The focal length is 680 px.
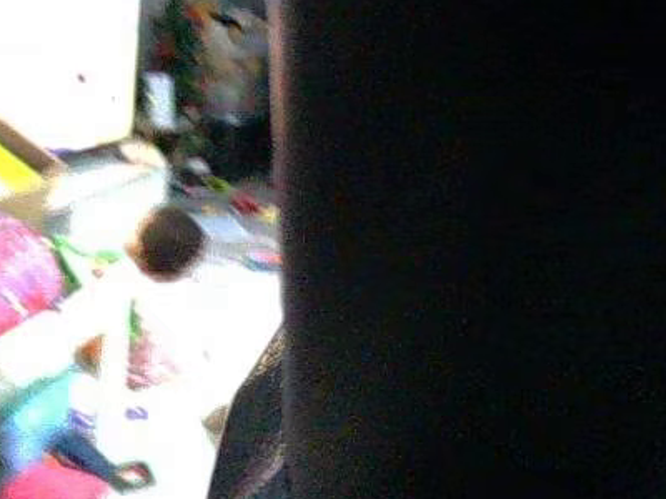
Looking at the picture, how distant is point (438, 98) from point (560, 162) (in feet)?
0.04

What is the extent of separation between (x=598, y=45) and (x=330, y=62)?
2.0 cm

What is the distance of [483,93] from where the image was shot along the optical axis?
0.05 m

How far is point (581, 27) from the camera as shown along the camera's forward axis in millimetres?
49

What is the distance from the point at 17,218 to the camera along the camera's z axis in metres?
1.12

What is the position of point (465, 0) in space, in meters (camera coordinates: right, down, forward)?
(0.010, -0.019, 0.049)

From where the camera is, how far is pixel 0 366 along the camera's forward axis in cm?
95.9

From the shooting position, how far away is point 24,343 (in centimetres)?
99.5

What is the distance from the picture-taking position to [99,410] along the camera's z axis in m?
1.30

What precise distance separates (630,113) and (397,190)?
0.02 meters

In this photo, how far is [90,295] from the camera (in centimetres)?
113.5

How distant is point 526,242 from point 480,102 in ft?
0.04

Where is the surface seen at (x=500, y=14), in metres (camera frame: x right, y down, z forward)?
(0.012, -0.018, 0.049)

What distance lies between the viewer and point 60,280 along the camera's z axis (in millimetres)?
1096

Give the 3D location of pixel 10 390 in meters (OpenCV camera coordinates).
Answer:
(-0.464, 0.202, 0.996)

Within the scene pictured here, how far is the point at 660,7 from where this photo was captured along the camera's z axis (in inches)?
1.91
